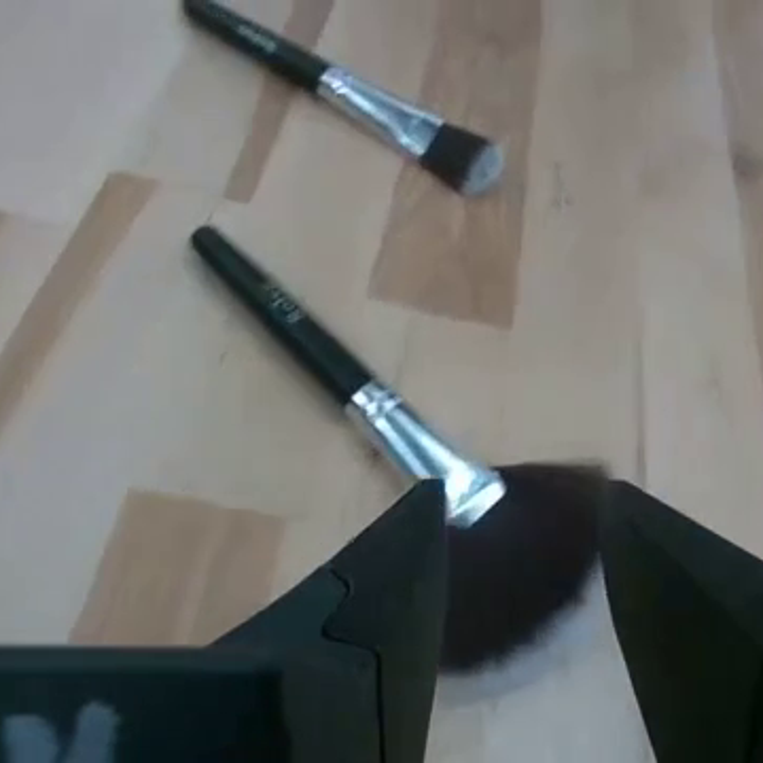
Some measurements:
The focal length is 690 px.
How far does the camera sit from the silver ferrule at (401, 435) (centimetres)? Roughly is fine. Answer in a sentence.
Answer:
In camera coordinates, the silver ferrule at (401, 435) has a depth of 18 cm.
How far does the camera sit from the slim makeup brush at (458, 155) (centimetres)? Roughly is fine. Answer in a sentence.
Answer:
In camera coordinates, the slim makeup brush at (458, 155) has a depth of 24 cm.
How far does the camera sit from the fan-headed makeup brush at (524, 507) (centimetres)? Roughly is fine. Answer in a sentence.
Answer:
In camera coordinates, the fan-headed makeup brush at (524, 507) has a depth of 18 cm.
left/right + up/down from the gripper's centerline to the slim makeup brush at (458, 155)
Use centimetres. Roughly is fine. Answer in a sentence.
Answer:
To line the gripper up with the slim makeup brush at (458, 155), it should move 1 cm left and 5 cm up.
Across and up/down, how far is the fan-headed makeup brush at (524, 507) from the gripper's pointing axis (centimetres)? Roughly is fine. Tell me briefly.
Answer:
Move the gripper 1 cm right and 4 cm down.
